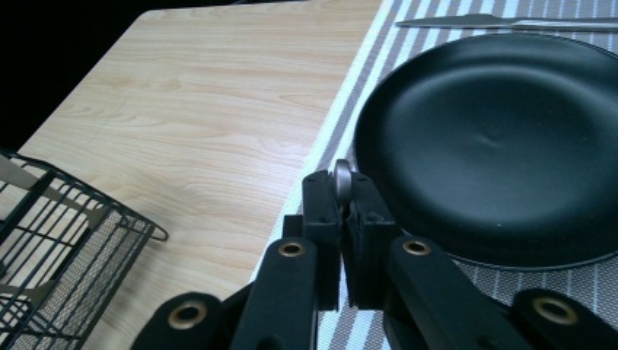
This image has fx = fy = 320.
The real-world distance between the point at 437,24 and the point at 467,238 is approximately 24.6 cm.
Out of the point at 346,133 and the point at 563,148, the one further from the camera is the point at 346,133.
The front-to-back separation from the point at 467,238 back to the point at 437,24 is 12.8 cm.
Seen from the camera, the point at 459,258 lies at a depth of 19.9 cm.
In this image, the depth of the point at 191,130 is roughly 39.0 cm.
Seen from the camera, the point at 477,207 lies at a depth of 23.0 cm.
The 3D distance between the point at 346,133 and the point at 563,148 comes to 17.3 cm.
